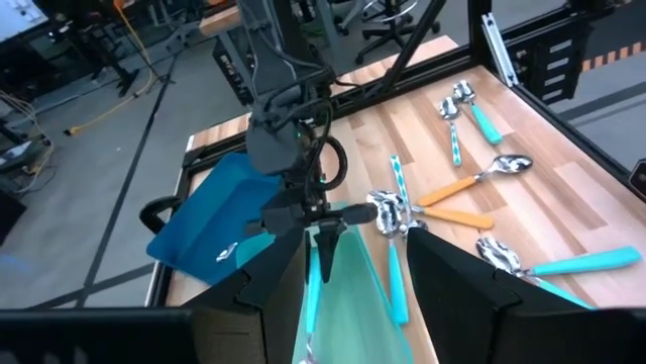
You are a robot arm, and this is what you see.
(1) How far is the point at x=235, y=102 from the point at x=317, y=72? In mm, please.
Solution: approx 2644 millimeters
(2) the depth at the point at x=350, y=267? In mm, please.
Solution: Maybe 492 millimeters.
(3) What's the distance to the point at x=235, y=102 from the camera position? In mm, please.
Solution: 2851 millimeters or so.
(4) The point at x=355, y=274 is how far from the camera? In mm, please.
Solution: About 481 millimeters.
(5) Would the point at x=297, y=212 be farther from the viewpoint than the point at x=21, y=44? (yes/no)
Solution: No.
